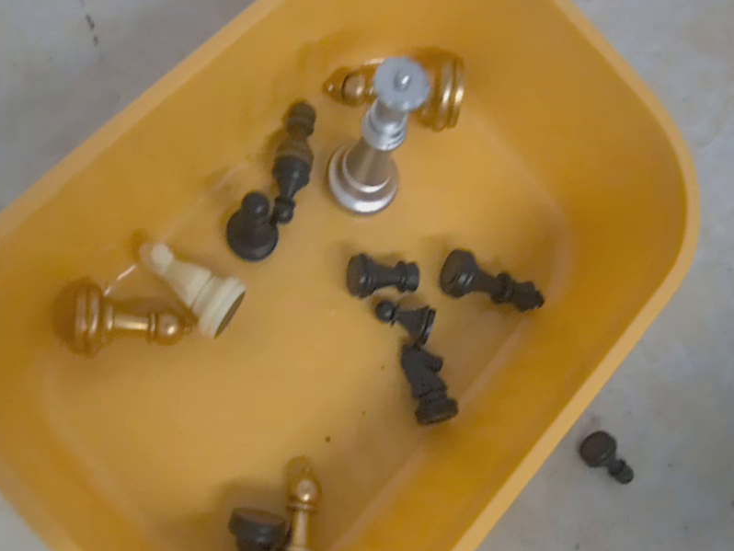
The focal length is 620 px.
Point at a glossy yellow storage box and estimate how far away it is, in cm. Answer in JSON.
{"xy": [122, 444], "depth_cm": 23.1}
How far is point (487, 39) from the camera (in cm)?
25.2
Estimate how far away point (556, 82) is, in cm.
24.4
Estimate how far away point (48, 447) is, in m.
0.221
